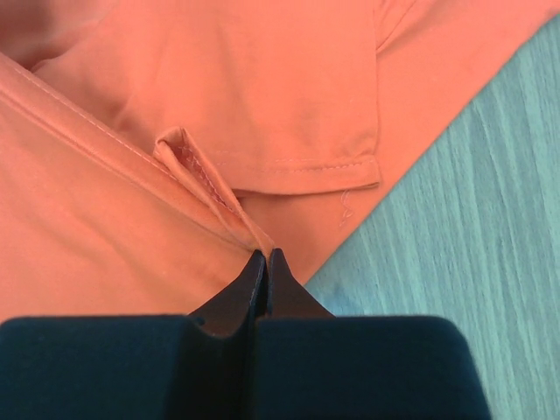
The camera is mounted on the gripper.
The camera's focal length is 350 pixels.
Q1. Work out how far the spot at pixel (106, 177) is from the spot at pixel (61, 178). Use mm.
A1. 25

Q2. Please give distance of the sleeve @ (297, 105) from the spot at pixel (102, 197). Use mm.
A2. 117

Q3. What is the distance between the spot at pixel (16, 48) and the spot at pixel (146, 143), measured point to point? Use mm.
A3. 84

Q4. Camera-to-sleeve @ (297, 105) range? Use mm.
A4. 195

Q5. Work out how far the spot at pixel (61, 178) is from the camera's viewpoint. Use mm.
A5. 182

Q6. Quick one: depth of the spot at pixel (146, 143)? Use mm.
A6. 188

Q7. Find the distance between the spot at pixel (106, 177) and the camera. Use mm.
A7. 181

